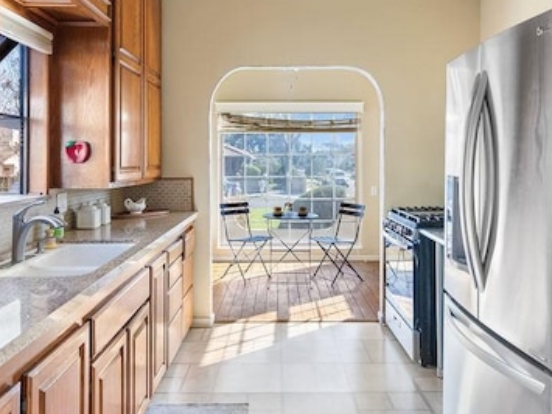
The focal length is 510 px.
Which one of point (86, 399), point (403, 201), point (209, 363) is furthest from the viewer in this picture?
point (403, 201)

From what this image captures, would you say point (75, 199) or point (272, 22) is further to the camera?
point (272, 22)

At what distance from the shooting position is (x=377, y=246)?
22.2 feet

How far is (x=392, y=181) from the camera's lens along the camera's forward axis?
4.06 meters

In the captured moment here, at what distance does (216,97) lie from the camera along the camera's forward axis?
21.9 ft

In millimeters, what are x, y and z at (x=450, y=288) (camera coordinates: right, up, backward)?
(763, -352, -2253)

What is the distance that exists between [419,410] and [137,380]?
1507 millimetres

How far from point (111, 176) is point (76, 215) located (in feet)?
1.36

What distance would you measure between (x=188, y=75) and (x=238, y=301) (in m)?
2.16

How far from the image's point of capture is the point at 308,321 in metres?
4.28

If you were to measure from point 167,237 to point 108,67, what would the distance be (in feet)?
3.34

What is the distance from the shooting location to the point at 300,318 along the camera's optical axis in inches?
172

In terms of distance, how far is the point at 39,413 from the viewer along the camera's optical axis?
1.45m

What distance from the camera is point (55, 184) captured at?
284cm

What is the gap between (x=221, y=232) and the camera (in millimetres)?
6988

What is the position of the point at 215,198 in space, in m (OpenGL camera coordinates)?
(-0.82, 0.13, -6.90)

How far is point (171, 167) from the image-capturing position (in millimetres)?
4020

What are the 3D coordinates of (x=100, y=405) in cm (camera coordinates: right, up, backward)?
(-66, -73, -198)

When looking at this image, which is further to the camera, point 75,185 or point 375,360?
point 375,360

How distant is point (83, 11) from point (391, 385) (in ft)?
8.92

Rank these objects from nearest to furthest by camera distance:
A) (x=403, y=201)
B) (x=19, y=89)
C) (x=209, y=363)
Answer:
(x=19, y=89), (x=209, y=363), (x=403, y=201)

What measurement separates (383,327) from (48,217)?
9.11 feet

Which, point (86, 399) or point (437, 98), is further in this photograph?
point (437, 98)
